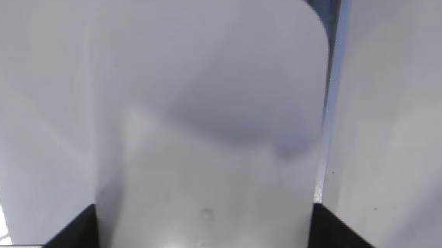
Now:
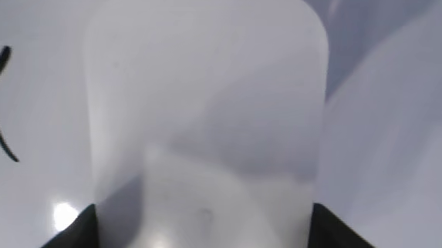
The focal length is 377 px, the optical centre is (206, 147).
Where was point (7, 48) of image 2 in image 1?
out of view
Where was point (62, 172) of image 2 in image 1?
out of view
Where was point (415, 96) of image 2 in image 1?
out of view
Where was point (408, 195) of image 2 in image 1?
out of view
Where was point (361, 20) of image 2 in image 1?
out of view
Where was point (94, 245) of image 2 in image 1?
on the gripper
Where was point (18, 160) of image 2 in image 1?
out of view
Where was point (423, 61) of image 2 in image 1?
out of view
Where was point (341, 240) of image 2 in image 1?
on the gripper
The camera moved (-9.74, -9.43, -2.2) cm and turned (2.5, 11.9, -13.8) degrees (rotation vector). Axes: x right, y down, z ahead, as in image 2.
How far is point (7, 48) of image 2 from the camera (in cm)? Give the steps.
In image 1: out of view, so can't triangulate
Depth by eye ≈ 14.3 cm
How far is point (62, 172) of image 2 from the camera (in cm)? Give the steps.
In image 1: out of view, so can't triangulate
Depth by eye ≈ 16.6 cm
